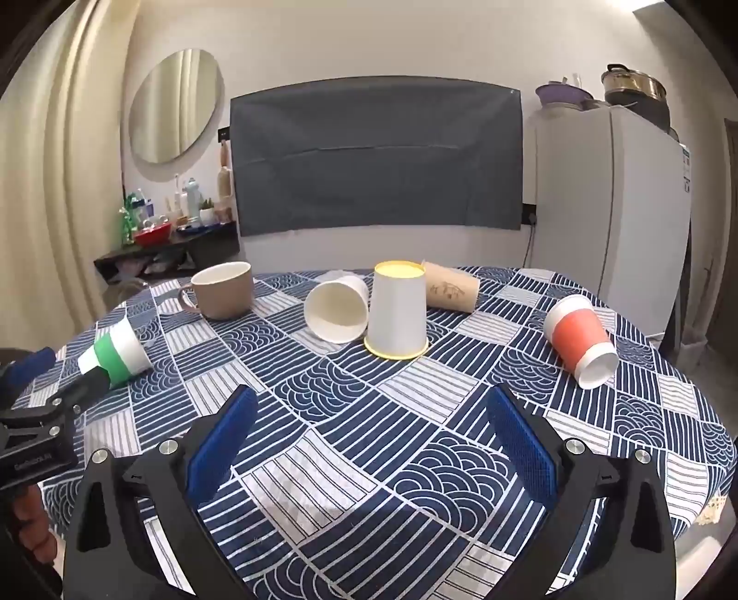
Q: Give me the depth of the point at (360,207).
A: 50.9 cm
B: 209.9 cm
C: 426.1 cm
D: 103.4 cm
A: D
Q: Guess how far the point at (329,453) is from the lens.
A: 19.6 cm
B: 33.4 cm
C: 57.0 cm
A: A
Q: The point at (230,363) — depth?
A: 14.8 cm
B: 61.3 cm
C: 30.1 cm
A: C
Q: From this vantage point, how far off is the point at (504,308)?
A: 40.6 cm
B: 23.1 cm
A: A
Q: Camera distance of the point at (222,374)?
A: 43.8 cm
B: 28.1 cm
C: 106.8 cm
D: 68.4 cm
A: B
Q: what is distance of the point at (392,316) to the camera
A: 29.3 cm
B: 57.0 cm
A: A
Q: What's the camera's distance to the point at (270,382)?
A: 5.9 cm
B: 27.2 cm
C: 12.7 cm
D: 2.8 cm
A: B
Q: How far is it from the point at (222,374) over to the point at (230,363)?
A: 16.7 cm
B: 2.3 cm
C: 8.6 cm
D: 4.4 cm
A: B
